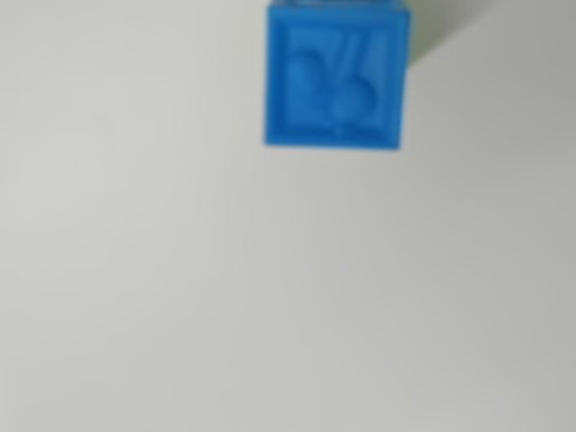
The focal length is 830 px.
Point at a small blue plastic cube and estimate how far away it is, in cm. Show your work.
Pixel: (336, 43)
Edge pixels: (267, 67), (404, 71)
Size in the image = sqrt((404 - 267)**2 + (71 - 67)**2) = 137 px
Real size ~ 5.1 cm
Distance = focal length * real size / size in the image = 830 * 5.1 / 137 = 30.9 cm
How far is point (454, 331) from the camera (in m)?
0.46
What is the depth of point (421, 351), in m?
0.46
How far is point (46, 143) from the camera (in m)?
0.43
